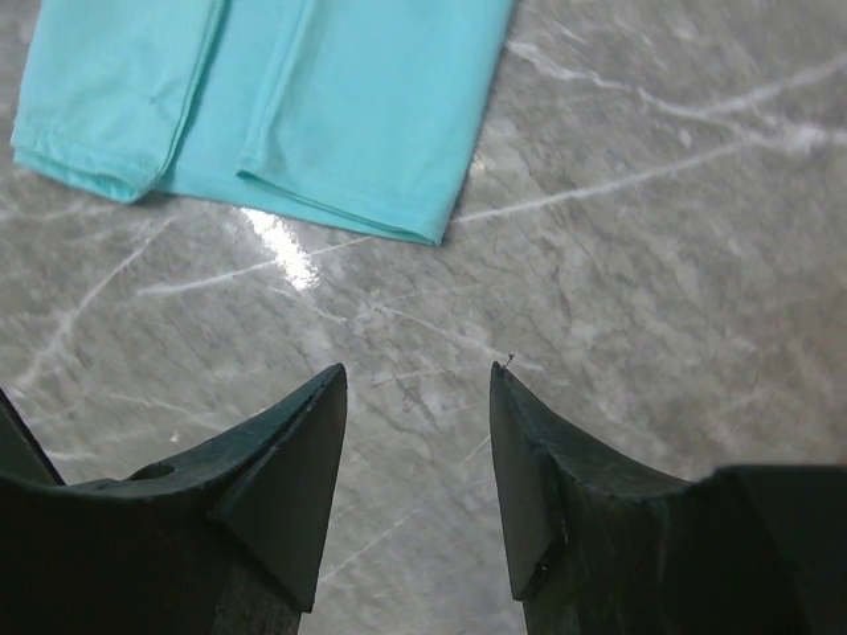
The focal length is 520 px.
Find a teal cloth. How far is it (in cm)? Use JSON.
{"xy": [319, 111], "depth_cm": 26.7}
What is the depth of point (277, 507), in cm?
8.6
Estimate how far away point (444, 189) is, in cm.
25.9
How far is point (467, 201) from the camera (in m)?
0.27
